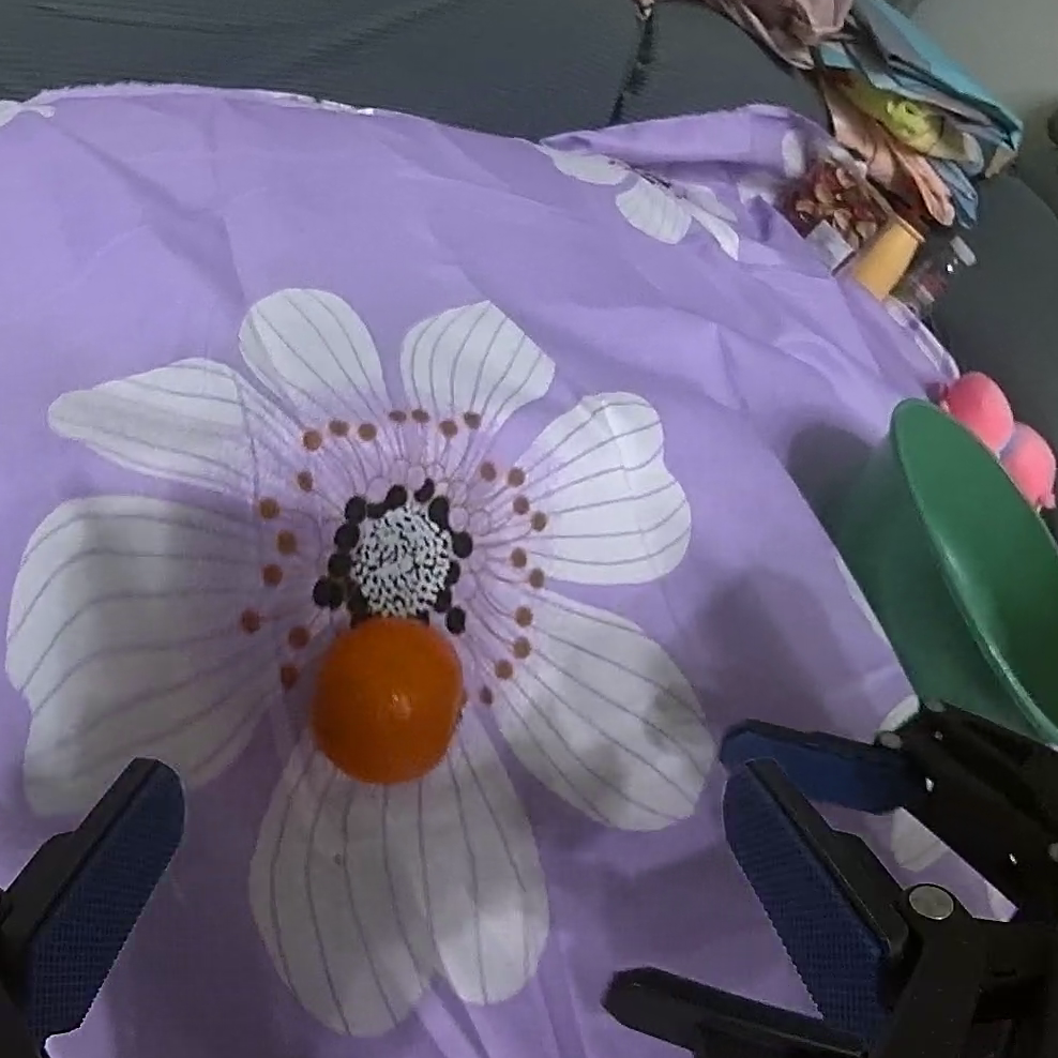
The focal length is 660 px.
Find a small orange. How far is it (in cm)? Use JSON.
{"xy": [388, 691], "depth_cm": 15.0}
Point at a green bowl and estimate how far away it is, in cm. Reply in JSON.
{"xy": [923, 517], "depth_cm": 21.9}
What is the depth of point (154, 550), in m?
0.160
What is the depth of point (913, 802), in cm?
13.8
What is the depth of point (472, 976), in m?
0.152
